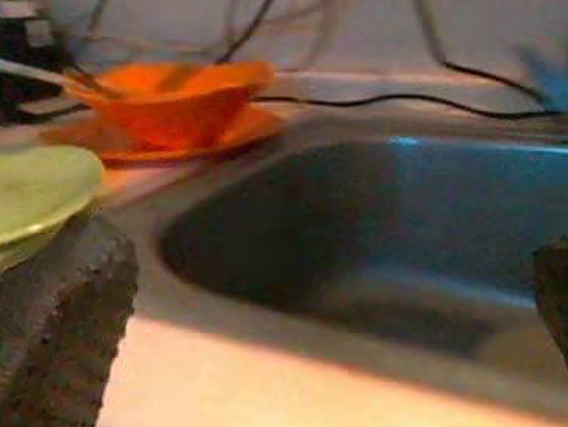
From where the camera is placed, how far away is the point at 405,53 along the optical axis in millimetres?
634

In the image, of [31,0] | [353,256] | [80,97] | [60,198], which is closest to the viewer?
[60,198]

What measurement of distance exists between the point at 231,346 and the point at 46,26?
712 mm

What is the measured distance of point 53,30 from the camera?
836 millimetres

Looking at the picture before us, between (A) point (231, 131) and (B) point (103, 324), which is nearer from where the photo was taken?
(B) point (103, 324)

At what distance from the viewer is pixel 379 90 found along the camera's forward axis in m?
0.655

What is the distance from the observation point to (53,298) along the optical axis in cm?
7.3

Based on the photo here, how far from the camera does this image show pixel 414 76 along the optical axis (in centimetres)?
63.8

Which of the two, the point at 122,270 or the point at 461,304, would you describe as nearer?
the point at 122,270

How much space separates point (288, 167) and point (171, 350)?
314 mm

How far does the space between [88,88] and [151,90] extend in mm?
107

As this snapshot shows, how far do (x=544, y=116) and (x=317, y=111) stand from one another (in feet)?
0.732

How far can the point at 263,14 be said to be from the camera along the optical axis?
2.240ft

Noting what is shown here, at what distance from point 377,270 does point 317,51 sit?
254 mm

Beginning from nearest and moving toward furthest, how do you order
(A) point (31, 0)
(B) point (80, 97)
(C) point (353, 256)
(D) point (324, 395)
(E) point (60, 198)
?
(D) point (324, 395) < (E) point (60, 198) < (B) point (80, 97) < (C) point (353, 256) < (A) point (31, 0)

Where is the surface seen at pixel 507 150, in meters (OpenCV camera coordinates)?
(0.191, -0.054, 0.524)

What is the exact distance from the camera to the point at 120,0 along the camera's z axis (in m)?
0.794

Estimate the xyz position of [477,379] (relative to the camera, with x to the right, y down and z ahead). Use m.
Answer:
(0.067, 0.057, 0.213)

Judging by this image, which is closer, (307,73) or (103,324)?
(103,324)

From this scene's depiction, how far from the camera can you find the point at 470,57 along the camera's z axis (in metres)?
0.600

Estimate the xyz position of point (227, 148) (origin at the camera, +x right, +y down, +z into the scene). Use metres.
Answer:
(-0.049, -0.056, 0.530)

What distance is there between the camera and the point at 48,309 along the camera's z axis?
7.2cm

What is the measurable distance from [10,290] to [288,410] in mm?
152
